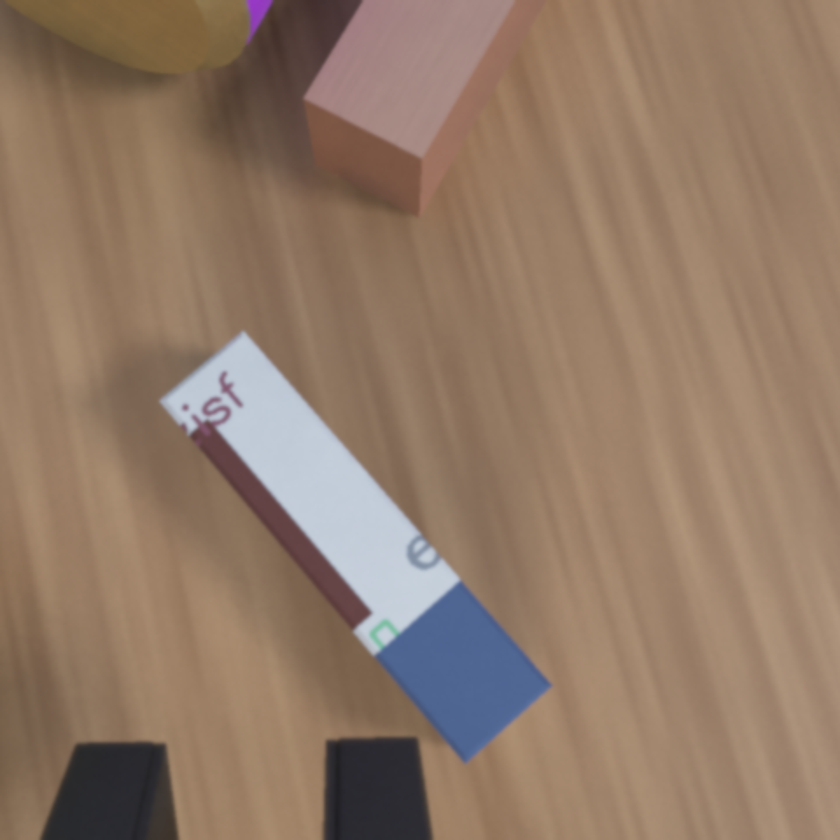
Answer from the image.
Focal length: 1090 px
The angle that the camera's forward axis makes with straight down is 11°.
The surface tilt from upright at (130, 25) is 0°.
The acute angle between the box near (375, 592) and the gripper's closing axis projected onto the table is 51°.
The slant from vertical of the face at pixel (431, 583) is 90°.
